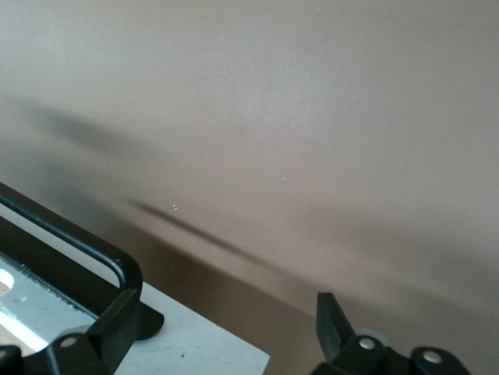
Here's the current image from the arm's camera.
Tell me the along-axis distance from the gripper's tips to the handle seen at (x=71, y=242). (in metres) Answer: 0.020 meters
As viewed from the wrist camera, by how much is the handle seen at (x=71, y=242) above or below the gripper's line? (in metres) Answer: 0.025 meters up
In this wrist-cam shot, is the handle seen at (x=71, y=242) on the left or the right side of the fingers? Answer: left
